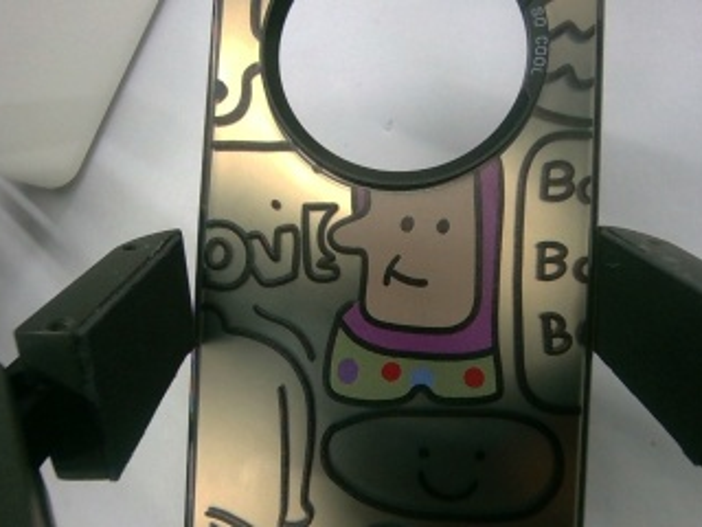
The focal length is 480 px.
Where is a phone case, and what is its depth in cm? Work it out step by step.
Location: (393, 354)
Edges: (200, 255), (585, 270)
Apparent size = √((585 - 200)² + (270 - 255)²) = 385 px
Real size ≈ 7.0 cm
Distance from the camera = focal length × real size / apparent size = 480 × 7.0 / 385 = 8.7 cm
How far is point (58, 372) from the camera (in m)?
0.06
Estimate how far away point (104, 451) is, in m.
0.07
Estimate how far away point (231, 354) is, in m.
0.09
